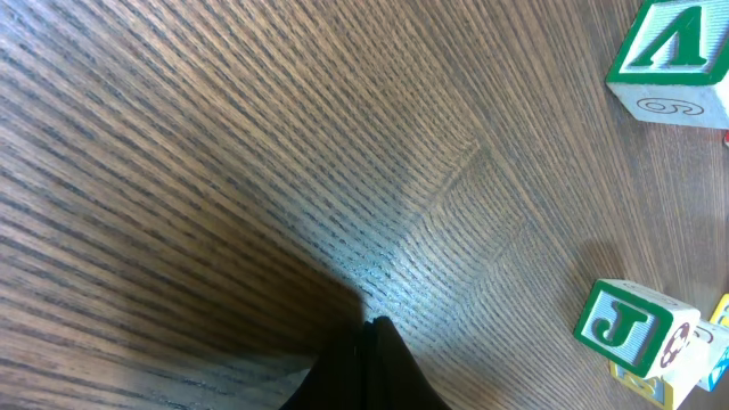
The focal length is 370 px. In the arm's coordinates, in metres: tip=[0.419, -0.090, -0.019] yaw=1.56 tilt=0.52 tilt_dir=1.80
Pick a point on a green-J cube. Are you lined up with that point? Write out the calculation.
Green-J cube: pixel (636, 324)
Spot straight below the gripper: (357, 329)
Gap right in the image ≈ 0.116 m
Gap up in the image ≈ -0.029 m
Image right, in the arm's axes = (cos(yaw), sin(yaw)) = (cos(1.56), sin(1.56)) = (0.011, 1.000)
Image up, in the arm's axes = (-sin(yaw), cos(yaw)) = (-1.000, 0.011)
Move = gap right · image right + gap up · image up = 0.116 · (0.011, 1.000) + (-0.029) · (-1.000, 0.011) = (0.030, 0.116) m
Target = tip + move = (0.419, -0.090) + (0.030, 0.116) = (0.449, 0.026) m
Length of the move = √(0.030² + 0.116²) = 0.120 m
Lined up (within 0.02 m)? 0.120 ≥ 0.02, so no
